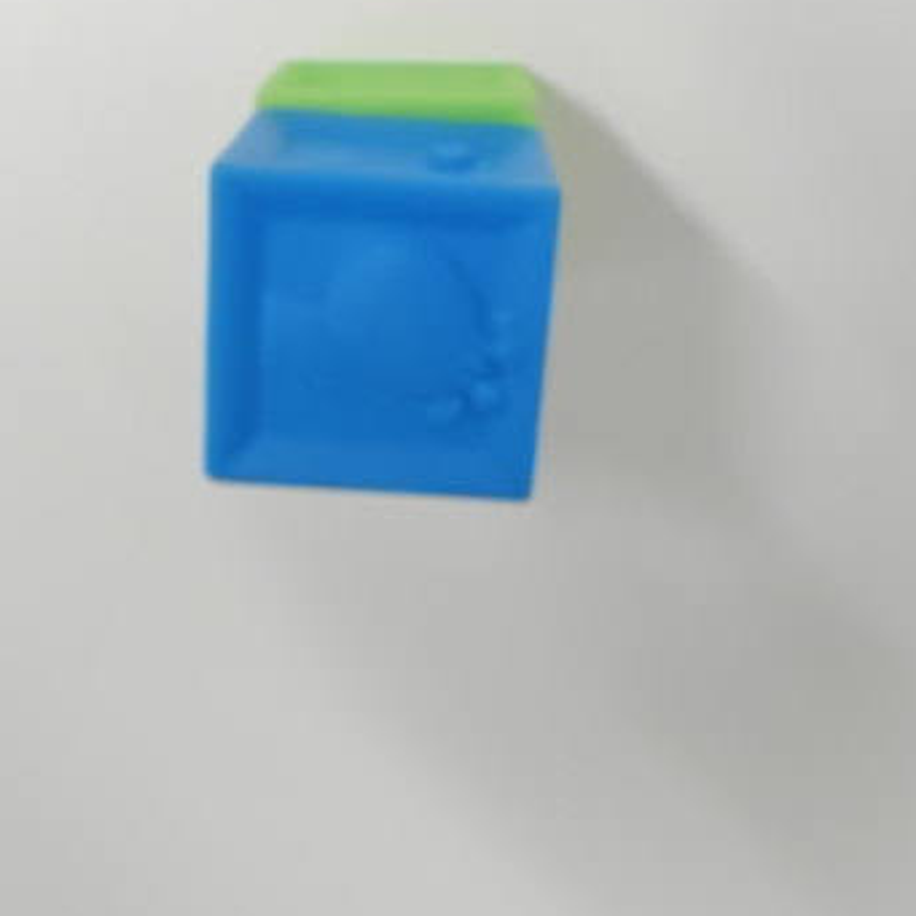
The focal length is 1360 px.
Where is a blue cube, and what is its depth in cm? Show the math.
Pixel: (380, 248)
Opposite edges: (211, 291), (549, 313)
Size in pixels = √((549 − 211)² + (313 − 291)²) = 339 px
Physical size ≈ 5.3 cm
Distance = focal length × physical size ÷ size in pixels = 1360 × 5.3 ÷ 339 = 21.3 cm
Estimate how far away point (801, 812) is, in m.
0.36
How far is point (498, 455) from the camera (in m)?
0.22
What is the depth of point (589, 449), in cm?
32.9
